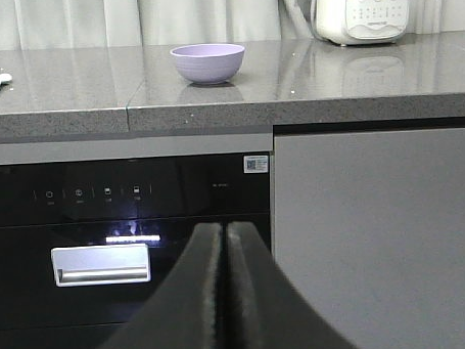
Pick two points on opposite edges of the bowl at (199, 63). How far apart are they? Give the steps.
Real span: about 11.3 cm
Endpoints: (175, 63), (240, 63)
Apparent span = 240 - 175 = 65 px
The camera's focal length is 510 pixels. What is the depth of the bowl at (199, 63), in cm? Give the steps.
Distance from the camera = focal length * real span / apparent span = 510 * 11.3 / 65 = 88.7 cm
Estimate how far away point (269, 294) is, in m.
0.086
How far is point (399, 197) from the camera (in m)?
0.852
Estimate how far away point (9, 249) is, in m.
0.875
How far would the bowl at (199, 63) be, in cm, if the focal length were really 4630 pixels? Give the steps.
Distance from the camera = focal length * real span / apparent span = 4630 * 11.3 / 65 = 804.9 cm
